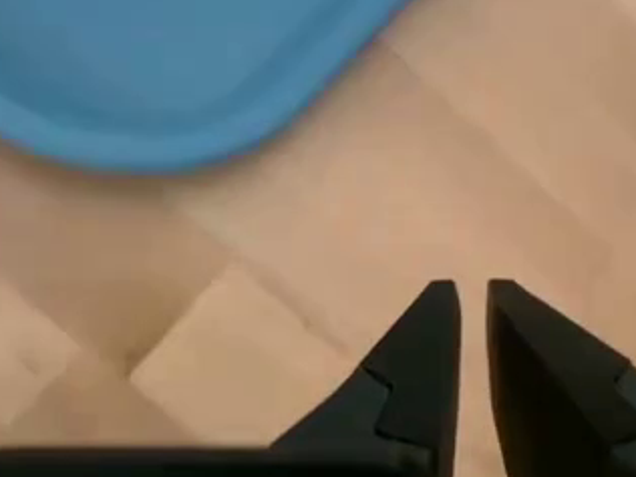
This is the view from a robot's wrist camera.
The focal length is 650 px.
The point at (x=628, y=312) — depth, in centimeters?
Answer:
22.0 centimeters
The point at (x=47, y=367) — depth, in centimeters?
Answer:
18.6 centimeters
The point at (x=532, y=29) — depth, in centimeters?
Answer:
23.9 centimeters
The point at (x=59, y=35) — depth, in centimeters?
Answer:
20.1 centimeters
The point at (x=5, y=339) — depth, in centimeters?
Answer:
18.5 centimeters
